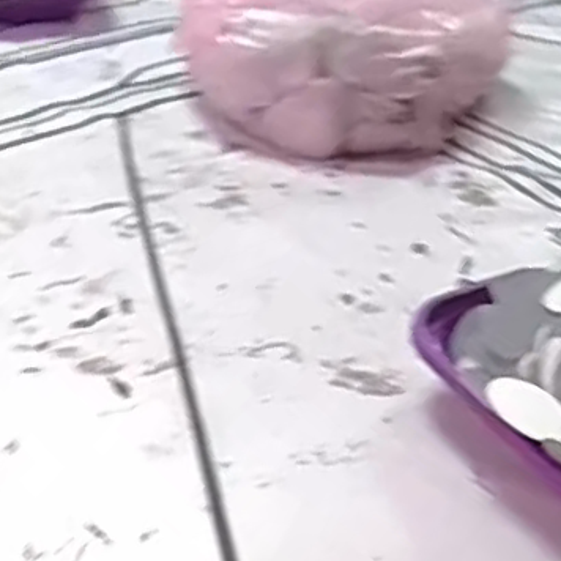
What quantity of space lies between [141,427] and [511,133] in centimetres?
49.8

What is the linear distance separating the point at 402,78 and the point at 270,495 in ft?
1.323

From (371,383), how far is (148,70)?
46.1cm

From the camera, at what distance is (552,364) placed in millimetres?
473

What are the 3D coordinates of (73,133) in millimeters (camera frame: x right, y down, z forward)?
(-168, -120, 747)

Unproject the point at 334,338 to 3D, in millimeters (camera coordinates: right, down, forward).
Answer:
(33, 35, 559)

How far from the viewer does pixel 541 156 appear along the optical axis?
30.79 inches

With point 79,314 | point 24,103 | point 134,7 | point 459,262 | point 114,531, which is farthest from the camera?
point 134,7

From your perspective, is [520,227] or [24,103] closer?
[520,227]

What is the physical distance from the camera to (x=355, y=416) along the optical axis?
50.0cm

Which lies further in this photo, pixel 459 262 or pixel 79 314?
pixel 459 262

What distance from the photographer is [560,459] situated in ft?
1.400

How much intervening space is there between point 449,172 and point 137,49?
13.54 inches

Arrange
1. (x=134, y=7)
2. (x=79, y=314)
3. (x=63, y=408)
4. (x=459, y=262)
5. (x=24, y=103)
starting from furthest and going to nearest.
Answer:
(x=134, y=7)
(x=24, y=103)
(x=459, y=262)
(x=79, y=314)
(x=63, y=408)

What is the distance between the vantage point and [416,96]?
73.8cm

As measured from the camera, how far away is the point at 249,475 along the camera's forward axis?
459 millimetres

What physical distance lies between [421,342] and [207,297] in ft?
0.491

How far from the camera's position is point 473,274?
638 mm

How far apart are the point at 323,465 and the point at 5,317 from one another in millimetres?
213

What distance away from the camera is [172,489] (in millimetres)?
446

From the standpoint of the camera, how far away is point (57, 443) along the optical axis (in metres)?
0.464

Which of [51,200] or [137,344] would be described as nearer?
[137,344]

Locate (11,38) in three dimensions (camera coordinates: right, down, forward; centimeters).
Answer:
(-27.7, -25.0, 94.9)
